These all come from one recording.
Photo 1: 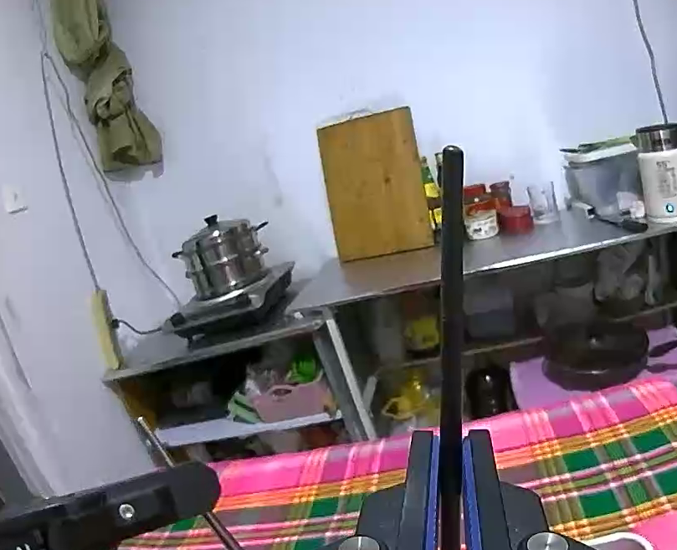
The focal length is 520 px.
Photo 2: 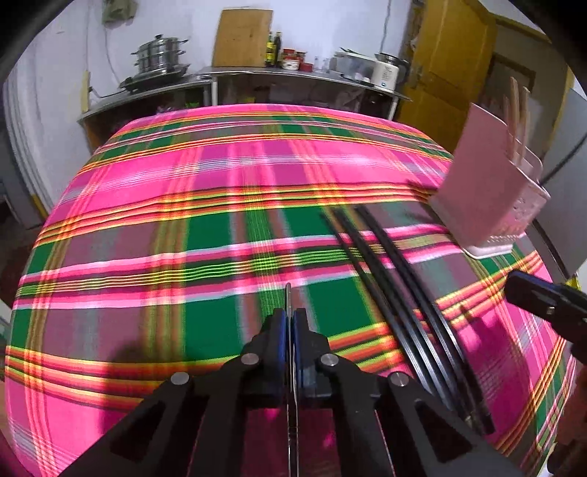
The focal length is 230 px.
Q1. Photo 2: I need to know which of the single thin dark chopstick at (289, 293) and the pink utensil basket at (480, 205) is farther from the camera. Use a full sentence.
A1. Looking at the single thin dark chopstick at (289, 293) and the pink utensil basket at (480, 205), the one further back is the pink utensil basket.

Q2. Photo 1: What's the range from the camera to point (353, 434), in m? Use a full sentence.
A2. From the lens, point (353, 434) is about 1.37 meters away.

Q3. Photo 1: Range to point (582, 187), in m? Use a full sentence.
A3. Judging by eye, point (582, 187) is 1.39 meters from the camera.

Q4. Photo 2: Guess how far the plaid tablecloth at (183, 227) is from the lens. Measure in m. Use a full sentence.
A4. The plaid tablecloth at (183, 227) has a depth from the camera of 0.16 meters.

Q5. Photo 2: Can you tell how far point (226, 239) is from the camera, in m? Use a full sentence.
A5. Point (226, 239) sits 0.16 meters from the camera.

